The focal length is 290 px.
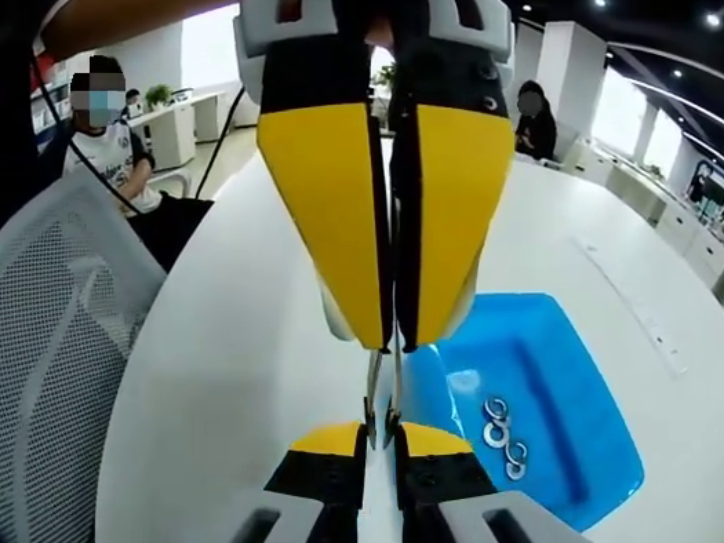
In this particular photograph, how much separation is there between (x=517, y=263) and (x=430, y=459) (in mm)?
308

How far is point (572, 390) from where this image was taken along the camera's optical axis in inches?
6.10

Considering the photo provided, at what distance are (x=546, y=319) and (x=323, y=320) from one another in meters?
0.181

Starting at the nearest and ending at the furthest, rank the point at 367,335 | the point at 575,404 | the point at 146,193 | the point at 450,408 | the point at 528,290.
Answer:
the point at 367,335
the point at 450,408
the point at 575,404
the point at 528,290
the point at 146,193

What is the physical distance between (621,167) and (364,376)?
3267 millimetres

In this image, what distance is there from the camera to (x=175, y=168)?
269.1 cm

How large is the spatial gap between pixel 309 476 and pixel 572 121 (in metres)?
4.567

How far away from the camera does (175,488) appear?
114mm

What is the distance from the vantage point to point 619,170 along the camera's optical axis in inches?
74.63

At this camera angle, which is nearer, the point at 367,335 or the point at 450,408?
the point at 367,335

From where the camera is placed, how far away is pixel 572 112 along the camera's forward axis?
2.772 meters

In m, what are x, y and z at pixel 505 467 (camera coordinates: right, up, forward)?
(0.089, -0.124, 0.137)

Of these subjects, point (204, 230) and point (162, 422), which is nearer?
point (162, 422)

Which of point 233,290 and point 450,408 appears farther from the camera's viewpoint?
point 233,290

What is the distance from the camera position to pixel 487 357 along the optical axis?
0.682ft

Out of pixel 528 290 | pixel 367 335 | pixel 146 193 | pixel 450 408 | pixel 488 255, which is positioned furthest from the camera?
pixel 146 193

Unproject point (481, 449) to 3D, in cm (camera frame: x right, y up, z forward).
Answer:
(7.5, -11.3, 14.9)

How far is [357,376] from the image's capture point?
19.4 cm

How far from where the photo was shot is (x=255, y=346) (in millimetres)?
208

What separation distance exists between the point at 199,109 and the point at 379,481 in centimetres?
426.7

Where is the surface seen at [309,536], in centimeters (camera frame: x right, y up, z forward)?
(-1.2, -5.3, 4.0)

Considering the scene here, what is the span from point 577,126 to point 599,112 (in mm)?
552

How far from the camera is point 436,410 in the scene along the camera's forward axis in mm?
146
